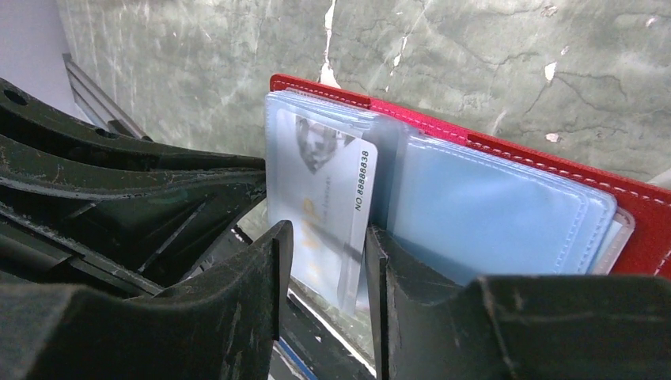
(1) If I wanted my jaws lined up with the card holder seen at (490, 217), how far would I slide sideways?
Solution: Right by 5.0cm.
(2) What distance lies between the wallet seen at (608, 202) and the tips of the gripper?
Solution: 9.8cm.
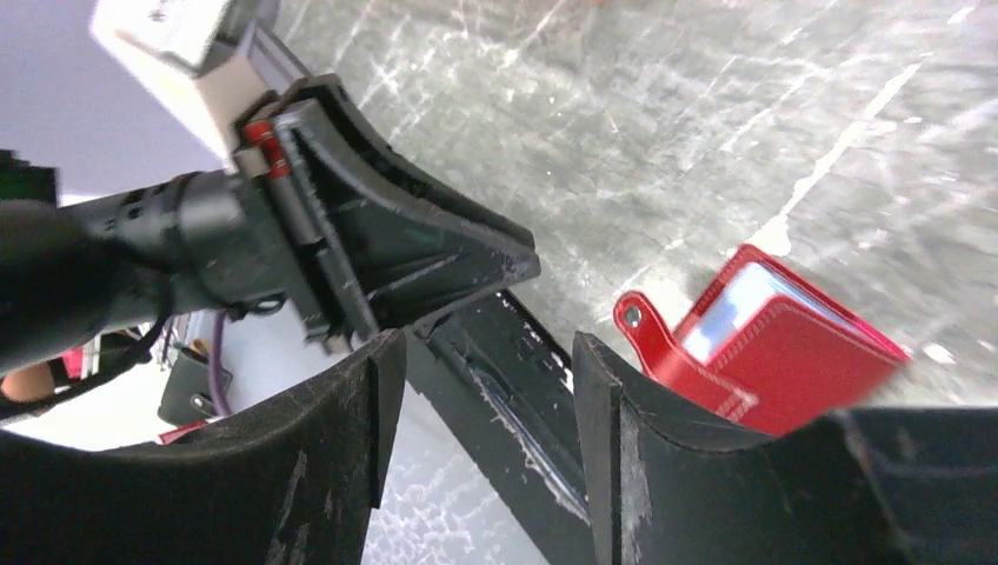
(3) If I wanted my jaws lined up with the card holder seen at (794, 367), how far would I slide sideways?
Solution: Right by 12.2cm.
